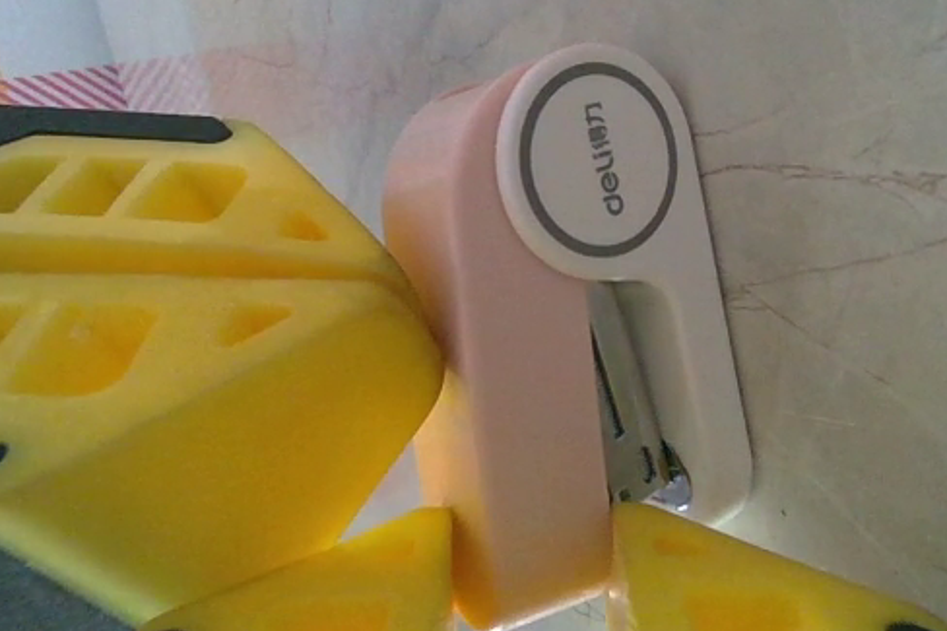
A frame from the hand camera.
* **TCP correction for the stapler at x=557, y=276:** 0cm right; 3cm up
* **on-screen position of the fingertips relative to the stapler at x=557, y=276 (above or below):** below
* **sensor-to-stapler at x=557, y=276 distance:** 8cm
